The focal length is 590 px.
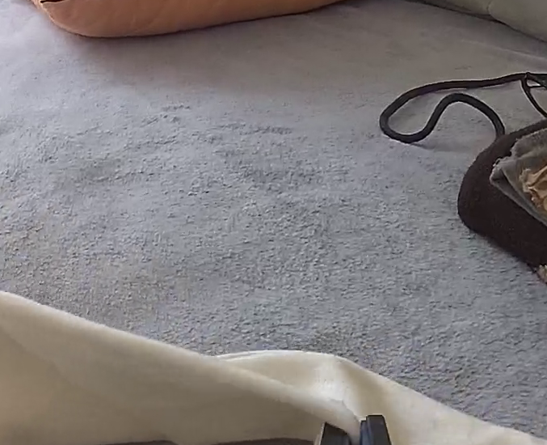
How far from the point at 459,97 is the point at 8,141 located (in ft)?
1.077

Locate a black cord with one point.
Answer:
(484,79)

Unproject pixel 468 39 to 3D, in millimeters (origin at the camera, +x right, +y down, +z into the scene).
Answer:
(190, -188, 563)

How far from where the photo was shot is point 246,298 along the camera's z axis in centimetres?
26.0

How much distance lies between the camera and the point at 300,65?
0.521 metres

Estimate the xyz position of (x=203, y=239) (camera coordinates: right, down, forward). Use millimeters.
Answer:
(-35, 8, 299)

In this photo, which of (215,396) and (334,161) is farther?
(334,161)

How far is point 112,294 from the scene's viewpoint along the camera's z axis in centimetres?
26.6

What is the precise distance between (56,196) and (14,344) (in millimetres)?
182

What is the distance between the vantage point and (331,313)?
0.818 feet

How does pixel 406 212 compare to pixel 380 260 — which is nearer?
pixel 380 260

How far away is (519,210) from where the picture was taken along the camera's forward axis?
260mm

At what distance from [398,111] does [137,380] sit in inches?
12.18

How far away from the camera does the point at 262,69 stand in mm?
516

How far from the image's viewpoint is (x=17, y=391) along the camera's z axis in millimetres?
183

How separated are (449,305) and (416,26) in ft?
1.460

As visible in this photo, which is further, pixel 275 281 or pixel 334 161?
pixel 334 161

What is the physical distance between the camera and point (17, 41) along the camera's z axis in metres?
0.687
